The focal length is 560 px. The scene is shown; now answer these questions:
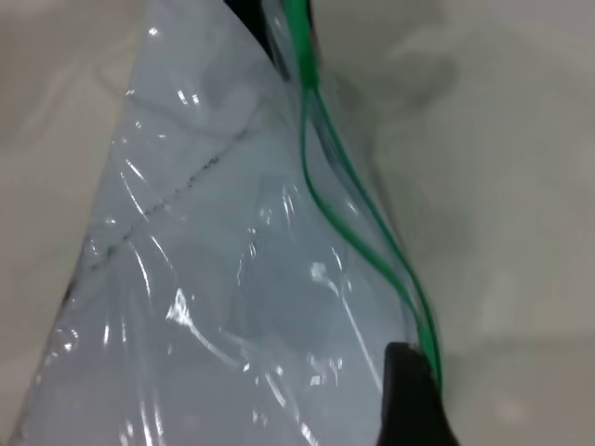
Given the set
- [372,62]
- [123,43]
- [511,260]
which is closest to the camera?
[511,260]

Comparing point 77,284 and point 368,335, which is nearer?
point 368,335

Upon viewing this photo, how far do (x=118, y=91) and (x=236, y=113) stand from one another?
0.293 feet

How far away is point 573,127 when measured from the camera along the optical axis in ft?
0.996

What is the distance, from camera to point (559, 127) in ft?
1.002

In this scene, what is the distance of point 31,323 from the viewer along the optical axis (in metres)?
0.357

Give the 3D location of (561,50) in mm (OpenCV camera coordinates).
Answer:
(149, -98, 316)

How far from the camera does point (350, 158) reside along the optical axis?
32.9cm

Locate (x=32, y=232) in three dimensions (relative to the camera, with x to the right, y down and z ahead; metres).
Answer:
(-0.171, 0.003, 0.374)

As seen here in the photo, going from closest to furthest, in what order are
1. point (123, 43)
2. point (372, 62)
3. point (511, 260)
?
point (511, 260) → point (372, 62) → point (123, 43)

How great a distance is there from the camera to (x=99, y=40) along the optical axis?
15.75 inches

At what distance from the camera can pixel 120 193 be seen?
36.1 cm

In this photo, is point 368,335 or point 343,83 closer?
point 368,335

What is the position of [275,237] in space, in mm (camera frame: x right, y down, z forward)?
(-10, 6, 327)

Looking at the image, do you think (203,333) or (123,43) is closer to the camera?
(203,333)

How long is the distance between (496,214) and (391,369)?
21.4cm

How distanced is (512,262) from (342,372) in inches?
4.12

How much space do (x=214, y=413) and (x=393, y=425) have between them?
9.26 inches

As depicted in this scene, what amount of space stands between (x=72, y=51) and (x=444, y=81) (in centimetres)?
25.7

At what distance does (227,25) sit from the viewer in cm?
37.4

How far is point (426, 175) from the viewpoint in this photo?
0.316 metres

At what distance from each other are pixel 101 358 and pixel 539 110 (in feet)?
0.933

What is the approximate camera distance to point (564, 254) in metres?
0.288
